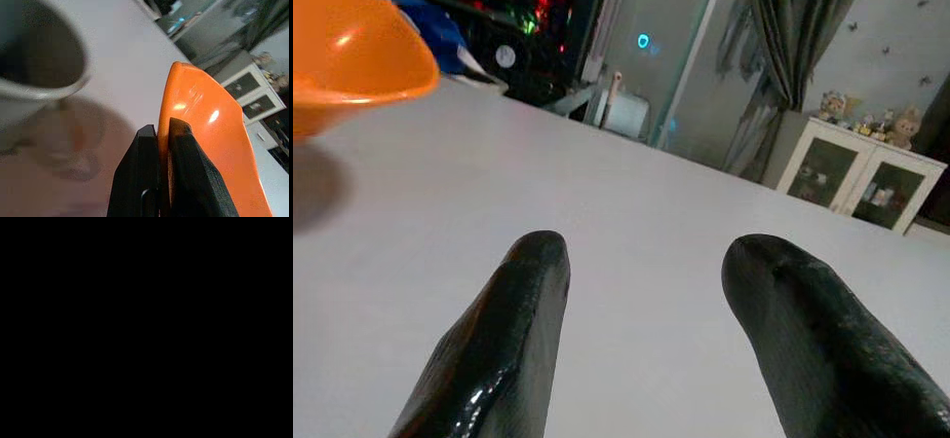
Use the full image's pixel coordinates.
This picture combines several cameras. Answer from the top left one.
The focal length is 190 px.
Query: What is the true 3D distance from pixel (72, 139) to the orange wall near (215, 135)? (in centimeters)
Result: 13.3 cm
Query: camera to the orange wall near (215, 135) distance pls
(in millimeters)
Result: 190 mm
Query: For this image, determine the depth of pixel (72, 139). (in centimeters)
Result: 16.3 cm
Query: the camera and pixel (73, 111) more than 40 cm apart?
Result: No
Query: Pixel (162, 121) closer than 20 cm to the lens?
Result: Yes
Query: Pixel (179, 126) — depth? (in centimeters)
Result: 8.5 cm
